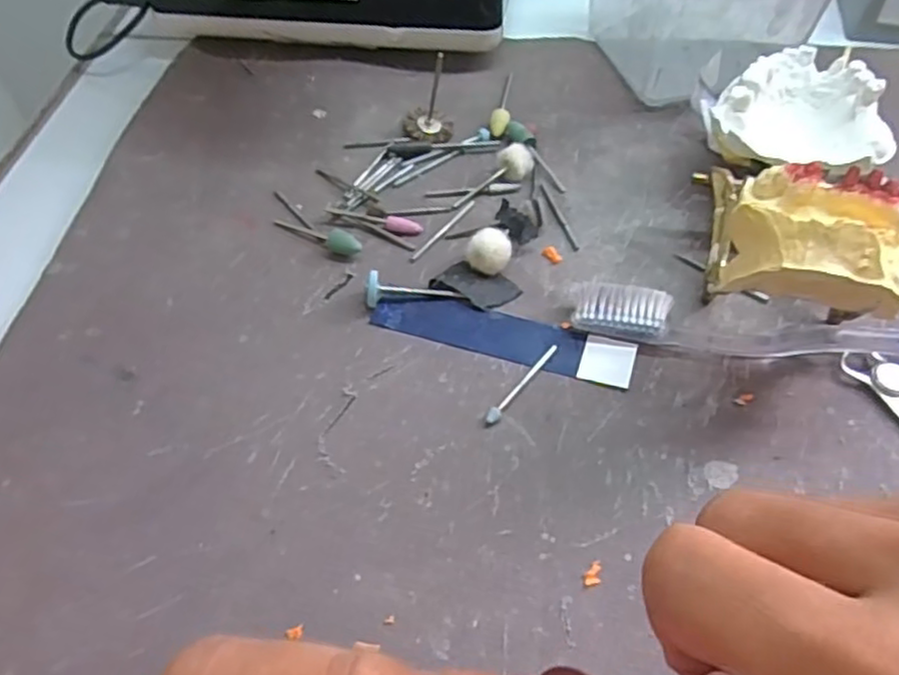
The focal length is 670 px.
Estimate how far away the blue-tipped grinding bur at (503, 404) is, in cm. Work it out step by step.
Opposite edges: (553, 345), (485, 426)
Real span ≈ 3.9 cm
Span in pixels = √((553 - 485)² + (426 - 345)²) = 106 px
Distance = focal length · real span / span in pixels = 670 · 3.9 / 106 = 24.7 cm
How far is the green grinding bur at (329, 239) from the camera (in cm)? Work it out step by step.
Opposite edges: (274, 221), (361, 250)
Real span ≈ 4.0 cm
Span in pixels = √((361 - 274)² + (250 - 221)²) = 92 px
Distance = focal length · real span / span in pixels = 670 · 4.0 / 92 = 29.1 cm
